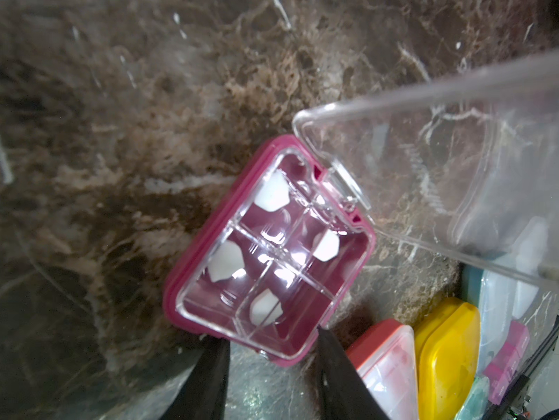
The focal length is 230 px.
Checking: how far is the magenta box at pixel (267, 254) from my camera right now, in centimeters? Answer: 9.2
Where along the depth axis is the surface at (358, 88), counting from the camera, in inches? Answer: 4.4
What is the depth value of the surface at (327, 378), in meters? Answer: 0.079
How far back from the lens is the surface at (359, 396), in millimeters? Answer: 63
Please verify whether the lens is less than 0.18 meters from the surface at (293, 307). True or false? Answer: True.
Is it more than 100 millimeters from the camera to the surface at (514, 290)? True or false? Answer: True.
